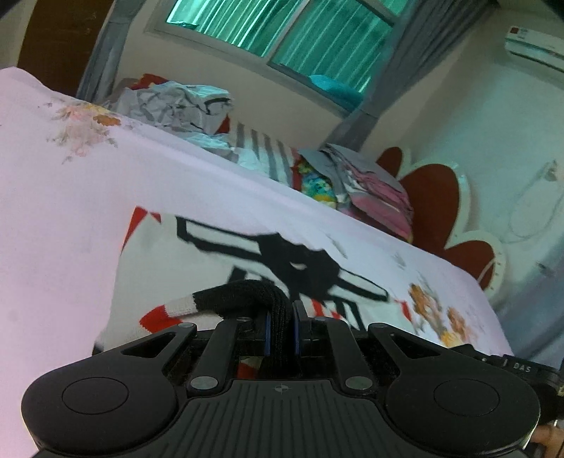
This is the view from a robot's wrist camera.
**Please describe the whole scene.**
A black gripper reaches over a bed where a white garment with black and red stripes is spread out on a pale floral sheet. Behind it are piles of clothes and cloth, beneath a window with grey curtains. A brown and cream headboard with rounded shapes stands to the right.

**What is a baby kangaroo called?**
A joey

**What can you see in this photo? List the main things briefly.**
I can see a striped garment on a bed, piles of folded cloth, a window with grey curtains, a headboard, part of an air conditioner and a black gripper.

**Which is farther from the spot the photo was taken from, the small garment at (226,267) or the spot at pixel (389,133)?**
the spot at pixel (389,133)

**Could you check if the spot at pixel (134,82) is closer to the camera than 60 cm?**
nope

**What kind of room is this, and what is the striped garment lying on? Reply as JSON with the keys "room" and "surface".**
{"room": "bedroom", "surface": "bed with a pale floral sheet"}

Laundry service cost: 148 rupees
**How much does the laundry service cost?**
The laundry service costs 148 rupees.

